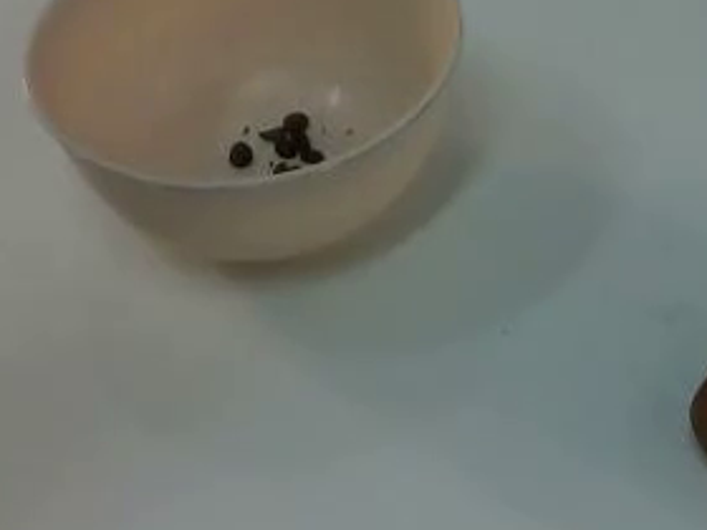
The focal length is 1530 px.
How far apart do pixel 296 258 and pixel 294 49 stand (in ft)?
0.300

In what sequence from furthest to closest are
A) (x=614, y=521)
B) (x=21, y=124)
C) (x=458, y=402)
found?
(x=21, y=124) → (x=458, y=402) → (x=614, y=521)

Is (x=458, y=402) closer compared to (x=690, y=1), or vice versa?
(x=458, y=402)

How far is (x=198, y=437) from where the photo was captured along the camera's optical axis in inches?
19.42

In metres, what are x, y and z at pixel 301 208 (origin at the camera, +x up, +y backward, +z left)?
(0.018, -0.484, 0.016)

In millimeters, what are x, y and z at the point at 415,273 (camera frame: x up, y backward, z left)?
(-3, -531, -21)

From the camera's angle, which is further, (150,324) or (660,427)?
(150,324)

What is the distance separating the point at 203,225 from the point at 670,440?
6.34 inches

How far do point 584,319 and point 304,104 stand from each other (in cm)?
14.7

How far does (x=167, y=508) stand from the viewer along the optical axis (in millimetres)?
476

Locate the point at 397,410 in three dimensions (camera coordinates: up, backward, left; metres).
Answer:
(-0.047, -0.491, -0.014)

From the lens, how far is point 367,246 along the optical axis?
1.782 feet

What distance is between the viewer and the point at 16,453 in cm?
49.8

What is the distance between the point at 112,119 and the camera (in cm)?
55.1

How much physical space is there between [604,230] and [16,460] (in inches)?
8.34

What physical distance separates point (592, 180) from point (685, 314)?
0.072 m

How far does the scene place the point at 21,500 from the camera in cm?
48.5

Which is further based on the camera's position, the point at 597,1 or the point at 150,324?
the point at 597,1

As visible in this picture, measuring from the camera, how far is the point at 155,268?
547 mm

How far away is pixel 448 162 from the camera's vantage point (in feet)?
1.863

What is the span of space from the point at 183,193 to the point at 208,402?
0.072 m

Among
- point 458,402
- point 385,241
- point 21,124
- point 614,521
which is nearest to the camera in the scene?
point 614,521

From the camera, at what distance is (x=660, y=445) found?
18.47 inches
